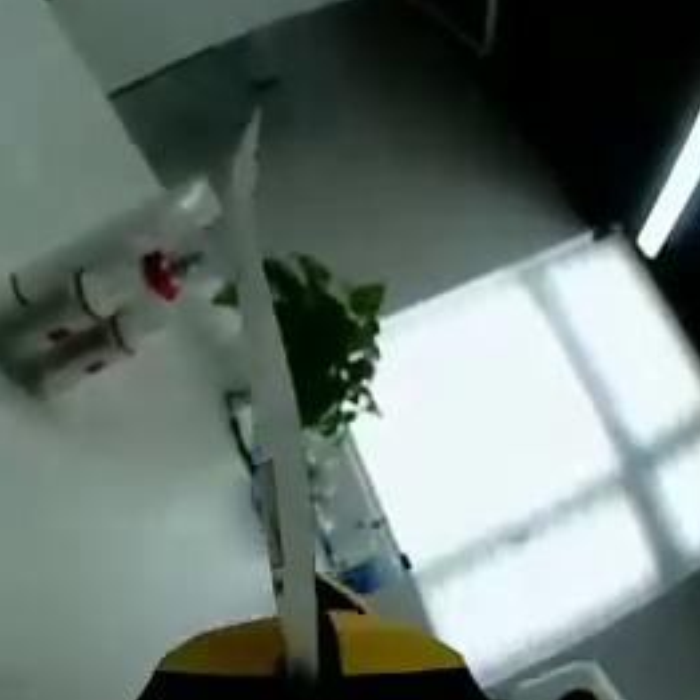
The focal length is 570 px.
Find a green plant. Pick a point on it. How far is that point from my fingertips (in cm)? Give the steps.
Where the fingertips would meet: at (293, 577), depth ≈ 12.4 cm
Green plant: at (327, 319), depth ≈ 112.1 cm
Forward = object depth - fingertip depth = 112.1 - 12.4 = 99.7 cm
Right of the fingertips ≈ 4.8 cm
Down from the fingertips ≈ -12.8 cm
Straight-line distance = √(forward² + right² + down²) = √(99.7² + 4.8² + (-12.8)²) = 100.6 cm
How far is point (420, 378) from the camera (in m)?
2.553
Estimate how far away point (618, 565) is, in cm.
210.6
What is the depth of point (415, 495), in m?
2.376
